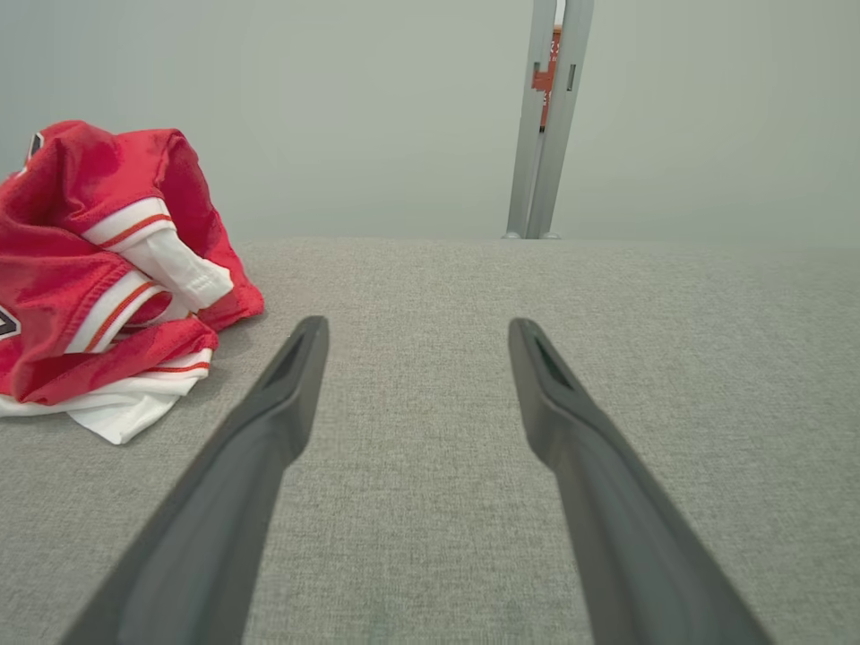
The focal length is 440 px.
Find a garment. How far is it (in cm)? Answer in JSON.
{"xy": [107, 271], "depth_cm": 22.2}
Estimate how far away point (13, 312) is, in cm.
20.9
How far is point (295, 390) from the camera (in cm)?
8.3
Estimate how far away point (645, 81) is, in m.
0.625
